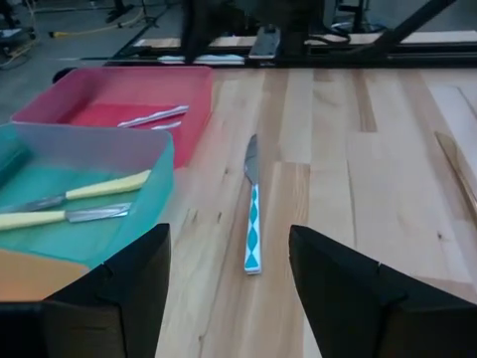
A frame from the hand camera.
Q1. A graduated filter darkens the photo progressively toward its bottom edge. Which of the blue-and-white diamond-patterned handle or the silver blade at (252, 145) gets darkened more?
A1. the blue-and-white diamond-patterned handle

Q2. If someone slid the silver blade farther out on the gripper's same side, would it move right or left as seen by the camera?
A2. right

